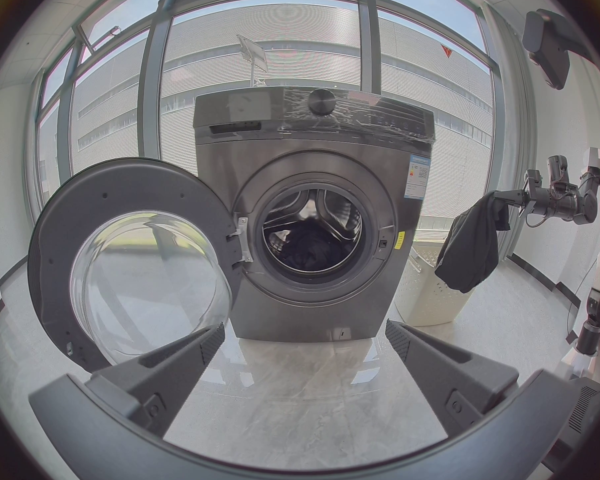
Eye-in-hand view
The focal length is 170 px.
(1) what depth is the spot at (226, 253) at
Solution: 37.9 cm
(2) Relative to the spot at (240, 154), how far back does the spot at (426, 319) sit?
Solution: 30.3 cm
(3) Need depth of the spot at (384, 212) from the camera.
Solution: 41.7 cm
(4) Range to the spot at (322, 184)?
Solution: 38.4 cm
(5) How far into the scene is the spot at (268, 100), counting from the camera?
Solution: 29.8 cm
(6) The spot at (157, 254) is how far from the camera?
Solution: 23.8 cm
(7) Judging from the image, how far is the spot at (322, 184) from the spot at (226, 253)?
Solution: 27.3 cm
